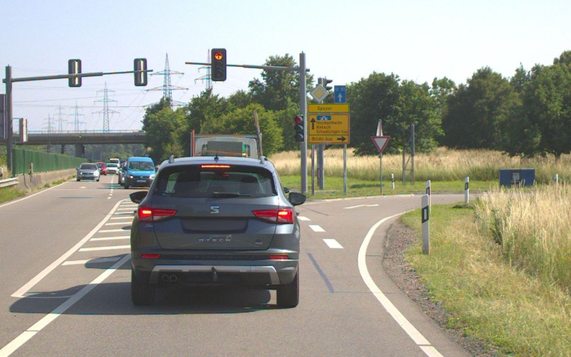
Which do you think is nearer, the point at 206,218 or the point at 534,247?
the point at 206,218

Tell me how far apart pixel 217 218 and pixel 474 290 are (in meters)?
4.33

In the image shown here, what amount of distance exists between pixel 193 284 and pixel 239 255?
784 mm

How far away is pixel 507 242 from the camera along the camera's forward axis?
29579mm

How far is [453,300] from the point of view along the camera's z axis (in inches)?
712

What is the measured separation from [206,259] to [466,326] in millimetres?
2710

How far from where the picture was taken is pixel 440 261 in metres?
24.7

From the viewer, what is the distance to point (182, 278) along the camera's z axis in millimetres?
15989

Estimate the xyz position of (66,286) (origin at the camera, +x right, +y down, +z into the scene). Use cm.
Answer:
(-268, 131, 1913)

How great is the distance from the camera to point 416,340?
13789 mm

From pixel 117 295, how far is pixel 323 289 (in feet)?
8.85

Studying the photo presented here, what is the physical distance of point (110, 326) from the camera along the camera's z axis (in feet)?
48.0

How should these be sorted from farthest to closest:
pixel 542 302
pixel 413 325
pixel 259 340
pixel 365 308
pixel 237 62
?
pixel 237 62 > pixel 542 302 > pixel 365 308 > pixel 413 325 > pixel 259 340

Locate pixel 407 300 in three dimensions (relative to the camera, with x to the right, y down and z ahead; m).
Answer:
(1.39, 1.38, 17.89)

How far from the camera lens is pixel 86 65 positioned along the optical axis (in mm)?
78195

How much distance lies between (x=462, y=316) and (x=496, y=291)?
317 cm

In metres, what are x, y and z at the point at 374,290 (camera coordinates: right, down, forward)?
(1.09, 1.36, 19.24)

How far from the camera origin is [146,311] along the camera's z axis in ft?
52.6

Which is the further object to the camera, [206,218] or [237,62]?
[237,62]

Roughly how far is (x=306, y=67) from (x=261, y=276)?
52.3 m

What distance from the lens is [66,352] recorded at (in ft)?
41.1

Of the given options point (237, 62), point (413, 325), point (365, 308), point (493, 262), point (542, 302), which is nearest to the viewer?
point (413, 325)

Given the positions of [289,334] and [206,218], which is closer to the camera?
[289,334]
